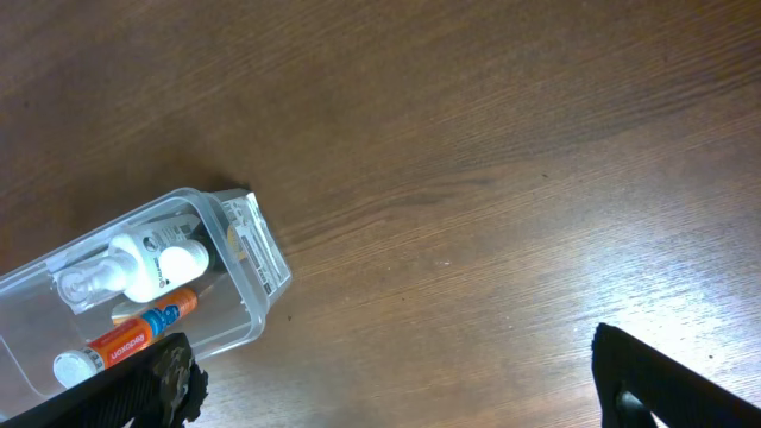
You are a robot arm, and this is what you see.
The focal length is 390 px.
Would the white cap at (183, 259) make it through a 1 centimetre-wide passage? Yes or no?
No.
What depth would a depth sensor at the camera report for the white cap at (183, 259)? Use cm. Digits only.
28.5
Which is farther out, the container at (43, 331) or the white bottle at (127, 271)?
container
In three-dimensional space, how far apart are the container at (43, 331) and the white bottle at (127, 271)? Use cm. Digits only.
27.5
